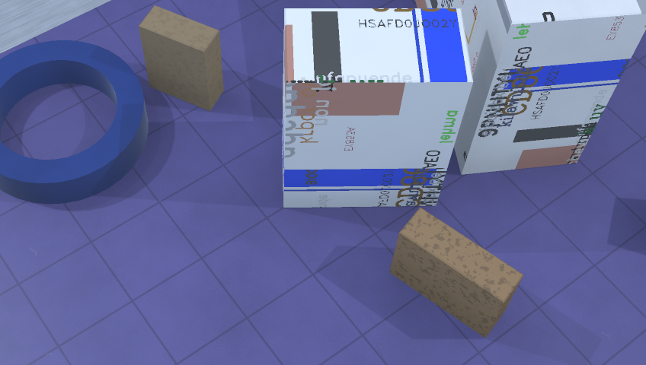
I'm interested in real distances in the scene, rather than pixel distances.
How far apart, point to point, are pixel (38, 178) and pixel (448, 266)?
9.6 in.
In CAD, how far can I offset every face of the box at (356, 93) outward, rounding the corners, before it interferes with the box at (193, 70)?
2.1 in.
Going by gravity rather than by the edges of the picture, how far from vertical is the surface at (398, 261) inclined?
0 degrees.
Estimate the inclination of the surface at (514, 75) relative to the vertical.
0 degrees.
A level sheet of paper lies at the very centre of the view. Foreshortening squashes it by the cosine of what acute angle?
32 degrees.
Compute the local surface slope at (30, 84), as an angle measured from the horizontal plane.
90 degrees.
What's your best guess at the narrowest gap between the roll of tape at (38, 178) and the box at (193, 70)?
0.4 in.
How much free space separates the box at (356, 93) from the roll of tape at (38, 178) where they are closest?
3.4 in.
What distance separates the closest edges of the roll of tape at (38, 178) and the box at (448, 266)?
6.8 in.
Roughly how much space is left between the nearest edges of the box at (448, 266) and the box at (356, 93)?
1.1 in.
